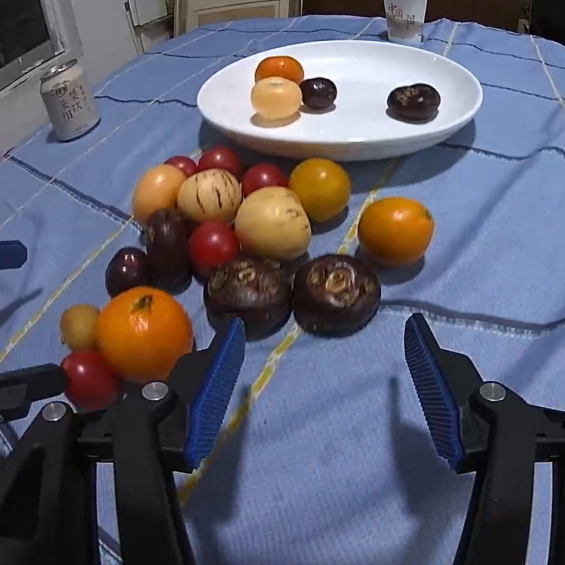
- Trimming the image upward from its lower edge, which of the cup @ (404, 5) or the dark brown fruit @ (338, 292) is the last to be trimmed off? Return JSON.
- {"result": "the cup"}
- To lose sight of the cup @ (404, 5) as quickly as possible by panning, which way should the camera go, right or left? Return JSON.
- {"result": "left"}
